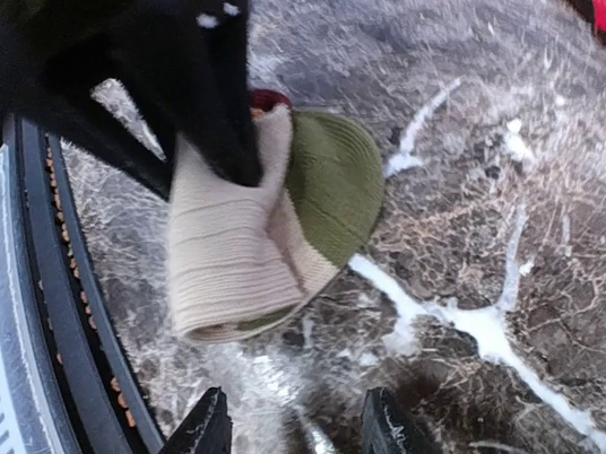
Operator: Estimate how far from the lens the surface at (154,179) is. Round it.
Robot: 13 cm.
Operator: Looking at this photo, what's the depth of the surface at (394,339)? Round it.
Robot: 11 cm.
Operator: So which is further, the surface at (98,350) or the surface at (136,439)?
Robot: The surface at (98,350).
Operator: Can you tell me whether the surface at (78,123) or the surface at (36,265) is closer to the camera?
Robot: The surface at (78,123).
